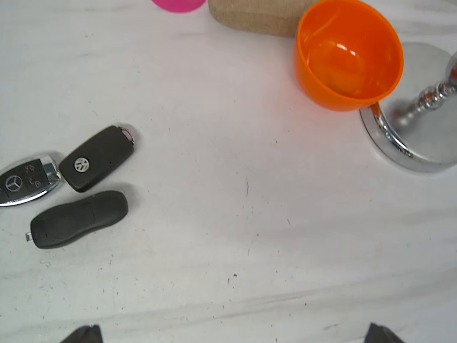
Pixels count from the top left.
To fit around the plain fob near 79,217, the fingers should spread 32 mm.
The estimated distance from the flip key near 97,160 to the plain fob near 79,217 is 57 mm.
